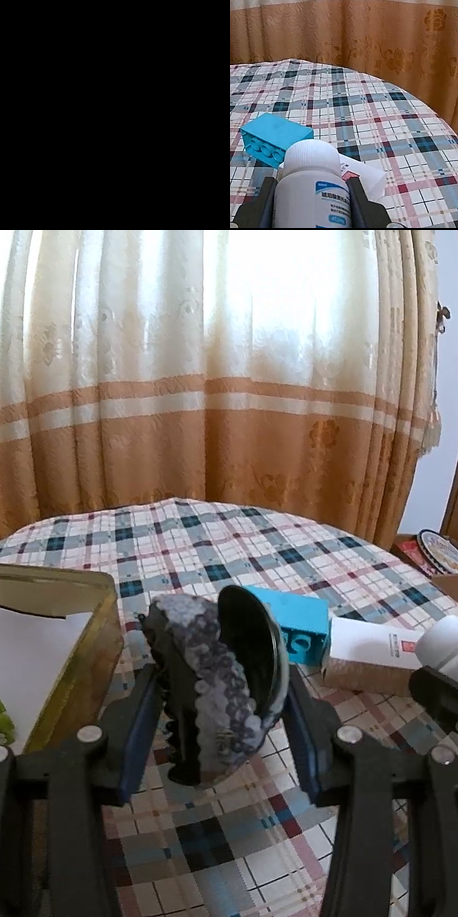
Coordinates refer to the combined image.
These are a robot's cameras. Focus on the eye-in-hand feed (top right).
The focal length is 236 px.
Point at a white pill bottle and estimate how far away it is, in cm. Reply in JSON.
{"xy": [313, 204], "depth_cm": 8.8}
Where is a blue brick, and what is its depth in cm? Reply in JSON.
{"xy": [276, 140], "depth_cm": 20.6}
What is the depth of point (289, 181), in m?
0.10
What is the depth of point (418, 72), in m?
0.70
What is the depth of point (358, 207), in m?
0.09
